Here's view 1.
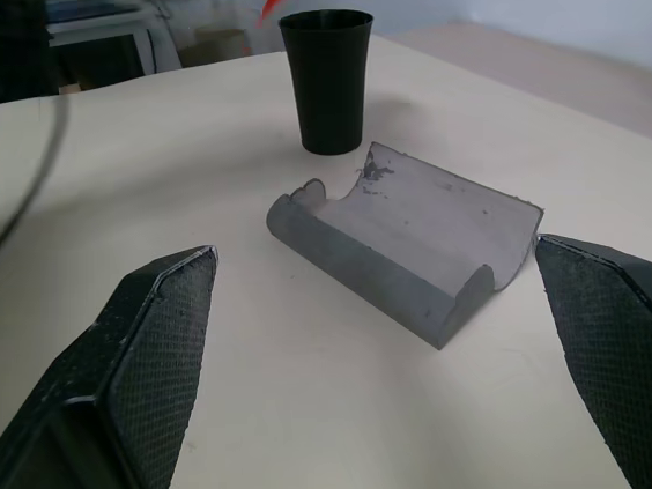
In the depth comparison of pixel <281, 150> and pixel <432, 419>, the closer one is pixel <432, 419>.
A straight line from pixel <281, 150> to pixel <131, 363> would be 0.39 m long.
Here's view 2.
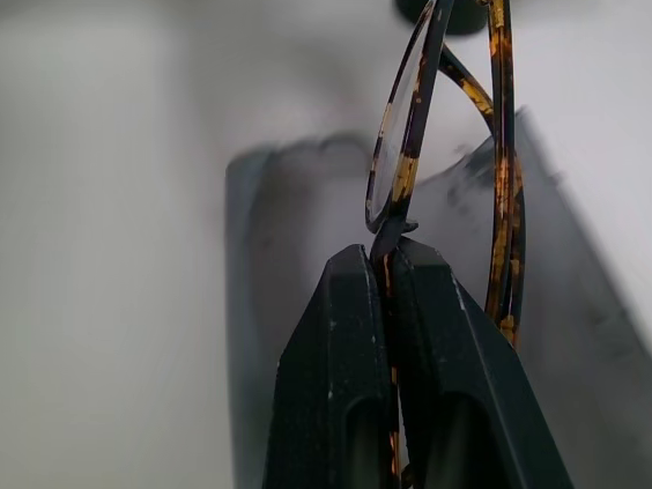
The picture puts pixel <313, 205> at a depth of 0.18 m.
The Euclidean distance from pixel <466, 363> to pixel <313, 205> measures 0.12 m.
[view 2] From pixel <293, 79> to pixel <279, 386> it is 0.18 m.
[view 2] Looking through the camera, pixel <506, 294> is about 0.10 m away.
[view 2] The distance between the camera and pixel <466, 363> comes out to 0.06 m.
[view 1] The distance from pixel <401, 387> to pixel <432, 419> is 0.02 m.
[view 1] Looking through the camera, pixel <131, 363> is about 0.06 m away.
